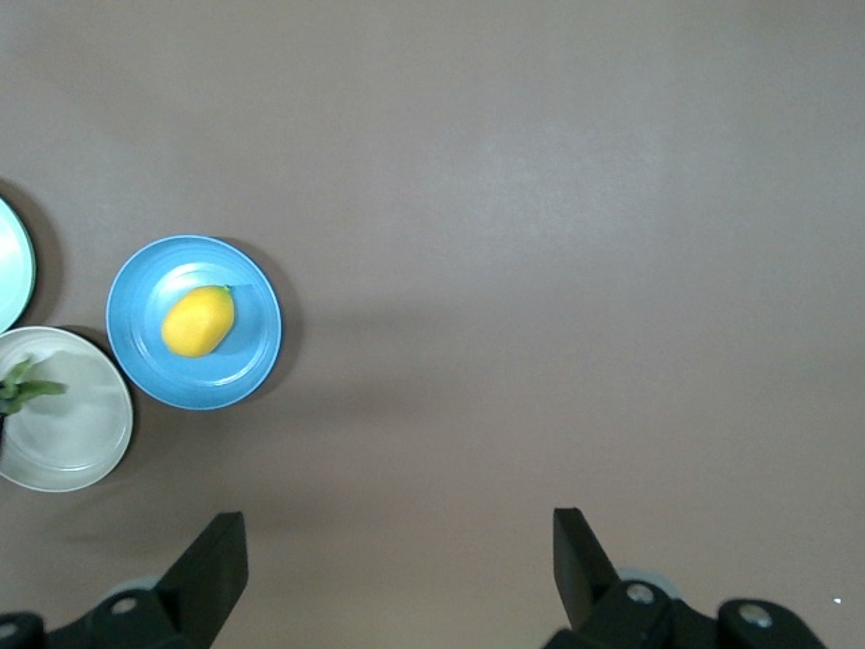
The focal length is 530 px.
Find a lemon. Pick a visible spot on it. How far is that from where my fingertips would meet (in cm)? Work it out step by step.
Where the fingertips would meet: pixel (401, 517), depth ≈ 16.4 cm
Lemon: pixel (199, 319), depth ≈ 53.0 cm
Ahead = object depth - fingertip depth = 53.0 - 16.4 = 36.6 cm
Right of the fingertips ≈ -23.0 cm
Down from the fingertips ≈ -6.7 cm
Distance = sqrt(ahead^2 + right^2 + down^2) = sqrt(36.6^2 + (-23.0)^2 + (-6.7)^2) = 43.7 cm
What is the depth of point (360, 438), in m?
0.60
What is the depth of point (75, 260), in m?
0.59
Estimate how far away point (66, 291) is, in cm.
59.3
